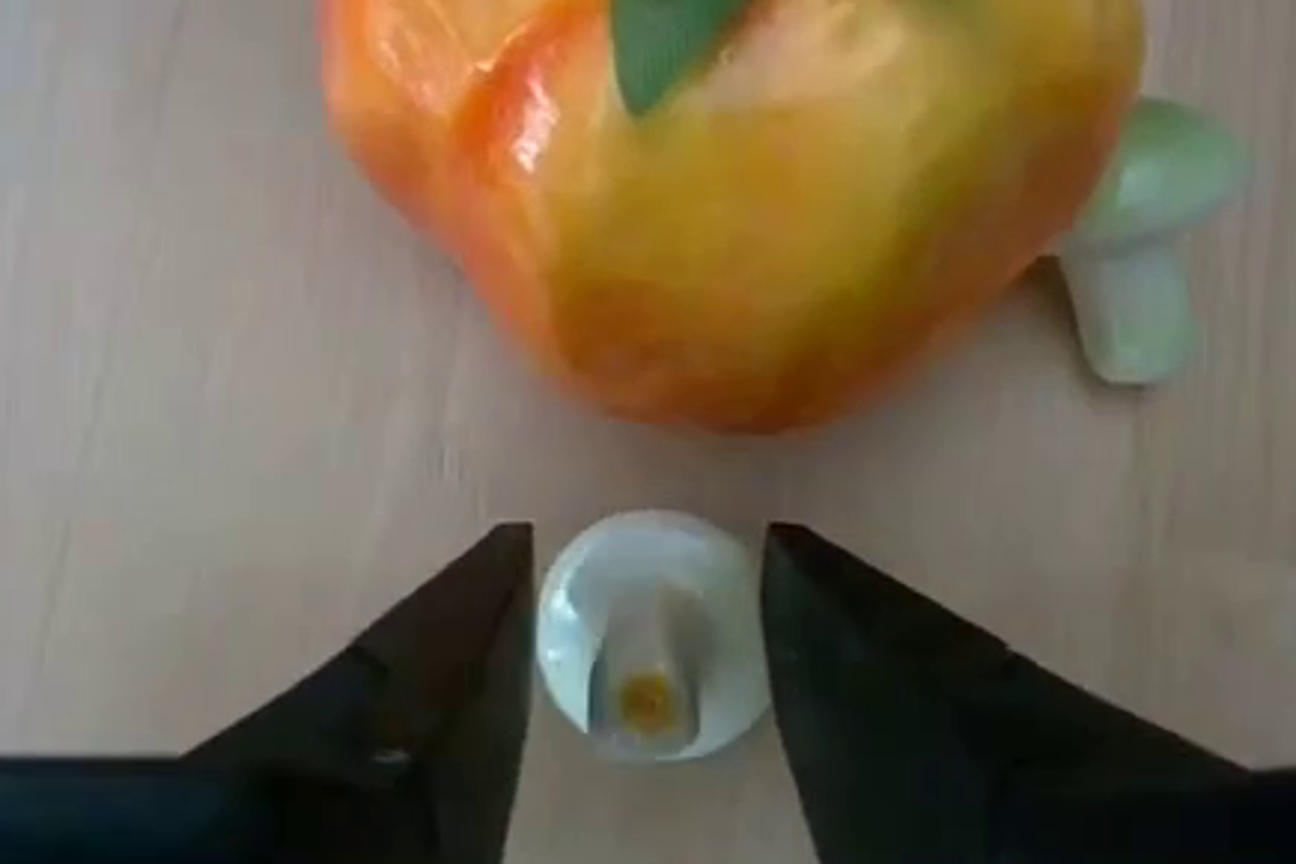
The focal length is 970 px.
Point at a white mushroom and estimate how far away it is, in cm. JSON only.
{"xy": [1178, 165], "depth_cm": 10.9}
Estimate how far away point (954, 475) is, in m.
0.13
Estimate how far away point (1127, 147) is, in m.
0.11
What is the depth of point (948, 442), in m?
0.13
